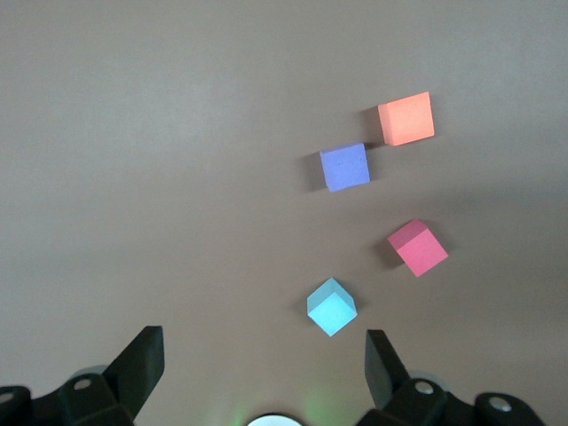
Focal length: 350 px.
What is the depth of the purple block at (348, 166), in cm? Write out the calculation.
Real span ~ 6.4 cm
Edges: (324, 171), (367, 163)
Span in the image = sqrt((367 - 324)**2 + (171 - 163)**2) = 44 px
Distance = focal length * real span / span in the image = 350 * 6.4 / 44 = 50.9 cm
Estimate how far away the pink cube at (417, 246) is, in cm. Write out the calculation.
Real span ~ 7.9 cm
Edges: (403, 227), (433, 267)
Span in the image = sqrt((433 - 403)**2 + (267 - 227)**2) = 50 px
Distance = focal length * real span / span in the image = 350 * 7.9 / 50 = 55.3 cm
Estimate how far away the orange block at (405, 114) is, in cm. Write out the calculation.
Real span ~ 6.2 cm
Edges: (402, 99), (412, 141)
Span in the image = sqrt((412 - 402)**2 + (141 - 99)**2) = 43 px
Distance = focal length * real span / span in the image = 350 * 6.2 / 43 = 50.5 cm
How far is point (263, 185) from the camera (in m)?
0.584
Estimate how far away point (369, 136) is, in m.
0.558
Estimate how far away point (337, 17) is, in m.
0.514
